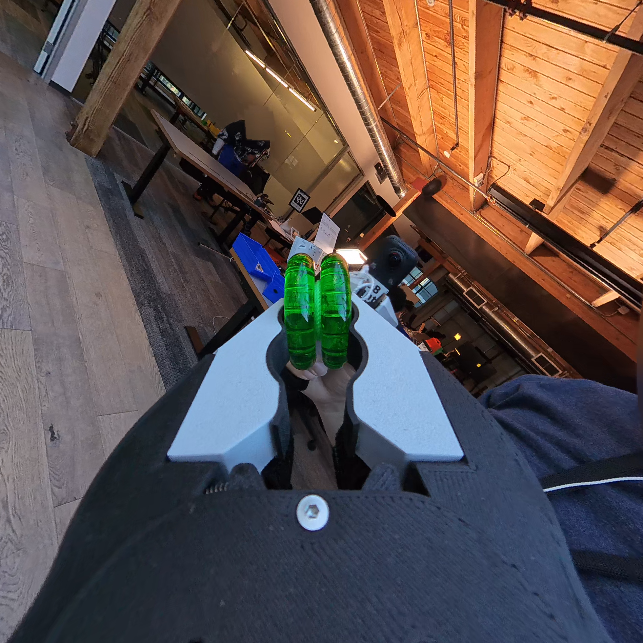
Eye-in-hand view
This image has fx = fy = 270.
In terms of distance from the camera, by what margin does the surface at (620, 570) exceed the green yoyo at (317, 310)? Answer in a sentence.
=> The surface at (620, 570) is farther from the camera than the green yoyo at (317, 310) by 0.05 m.
how far apart the surface at (620, 570) and the green yoyo at (317, 310)
Answer in a sentence.
=> The 3D distance between the surface at (620, 570) and the green yoyo at (317, 310) comes to 0.24 m.
Depth to the surface at (180, 143), please. Answer in a sentence.
=> Seen from the camera, the surface at (180, 143) lies at a depth of 2.36 m.
I'm trying to tell which is farther from the camera, the surface at (282, 272) or the surface at (268, 49). Answer in a sentence.
=> Comparing how far the surface at (282, 272) and the surface at (268, 49) are from the camera, the farther is the surface at (268, 49).
How long would a straight line from the surface at (565, 97) to the surface at (282, 272) be? Answer in a sentence.
=> The surface at (565, 97) and the surface at (282, 272) sit about 3.05 m from each other.
the surface at (116, 146) vs the surface at (65, 224), which is further away
Answer in a sentence.
=> When the surface at (116, 146) and the surface at (65, 224) are compared by camera distance, the farther is the surface at (116, 146).
Using depth, how far is the surface at (268, 49) from the surface at (180, 143)? Answer in a sentence.
=> A string stretched from the surface at (268, 49) to the surface at (180, 143) would measure 2.69 m.
please estimate depth for the surface at (565, 97)
Answer in a sentence.
=> The camera sees the surface at (565, 97) at a depth of 2.51 m.
